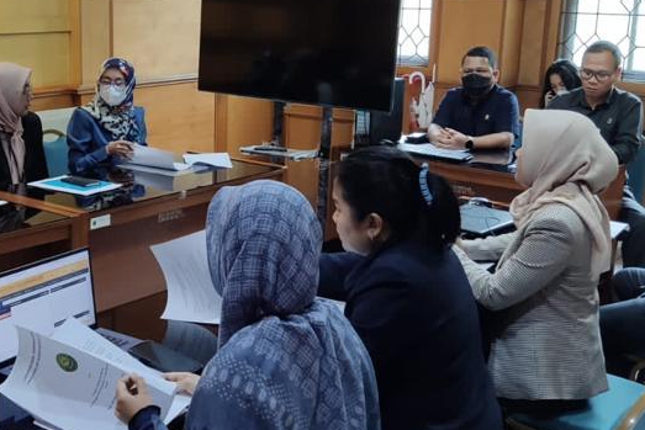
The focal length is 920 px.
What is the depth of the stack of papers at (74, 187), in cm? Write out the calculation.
Opposite edges: (27, 185), (122, 185)
Real span ~ 33.1 cm
Span in the image = 122 - 27 = 95 px
Distance from the camera = focal length * real span / span in the image = 920 * 33.1 / 95 = 320.5 cm
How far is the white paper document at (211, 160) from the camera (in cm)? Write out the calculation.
Opposite edges: (184, 160), (232, 160)
Real span ~ 19.4 cm
Span in the image = 232 - 184 = 48 px
Distance from the camera = focal length * real span / span in the image = 920 * 19.4 / 48 = 371.8 cm
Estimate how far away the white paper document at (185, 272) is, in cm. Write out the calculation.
Opposite edges: (191, 233), (205, 325)
Real span ~ 23.1 cm
Span in the image = sqrt((205 - 191)**2 + (325 - 233)**2) = 93 px
Distance from the camera = focal length * real span / span in the image = 920 * 23.1 / 93 = 228.5 cm
